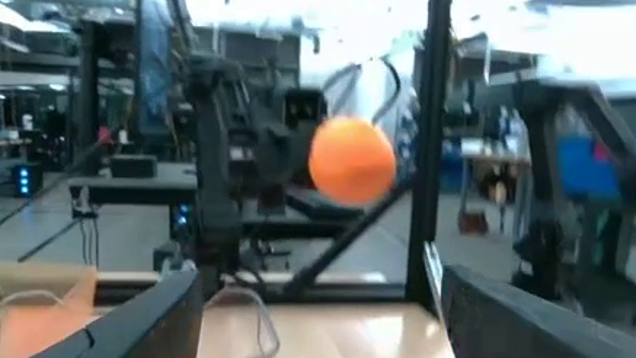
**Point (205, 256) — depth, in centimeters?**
Estimated at 75.0 cm.

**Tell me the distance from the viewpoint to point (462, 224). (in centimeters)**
The camera is 509.2 cm from point (462, 224).

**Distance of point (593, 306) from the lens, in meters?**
I'd estimate 3.067 m.

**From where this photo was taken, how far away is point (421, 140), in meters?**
About 0.790 m.

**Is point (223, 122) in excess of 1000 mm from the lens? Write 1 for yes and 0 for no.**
0

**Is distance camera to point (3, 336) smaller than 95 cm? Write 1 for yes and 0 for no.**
1

